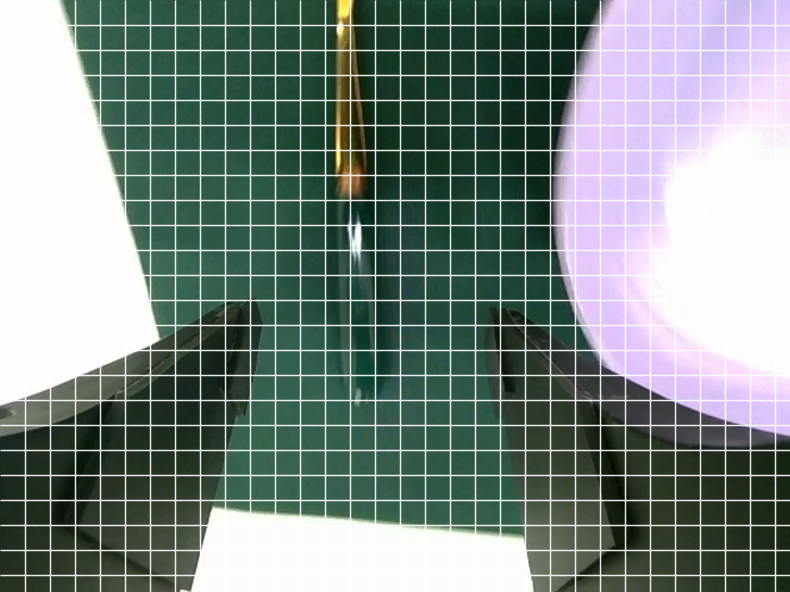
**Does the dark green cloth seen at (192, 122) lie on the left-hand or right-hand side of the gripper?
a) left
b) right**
a) left

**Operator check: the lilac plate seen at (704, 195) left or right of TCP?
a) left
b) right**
b) right

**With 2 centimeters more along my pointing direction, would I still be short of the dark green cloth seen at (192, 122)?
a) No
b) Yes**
b) Yes

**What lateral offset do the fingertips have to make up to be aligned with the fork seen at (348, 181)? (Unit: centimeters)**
Left by 0.5 centimeters.

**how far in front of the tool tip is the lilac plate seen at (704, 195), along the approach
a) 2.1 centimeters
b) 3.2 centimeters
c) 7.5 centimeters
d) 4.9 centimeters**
a) 2.1 centimeters

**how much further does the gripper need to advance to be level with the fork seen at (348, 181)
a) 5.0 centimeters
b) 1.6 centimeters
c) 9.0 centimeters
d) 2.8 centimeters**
d) 2.8 centimeters

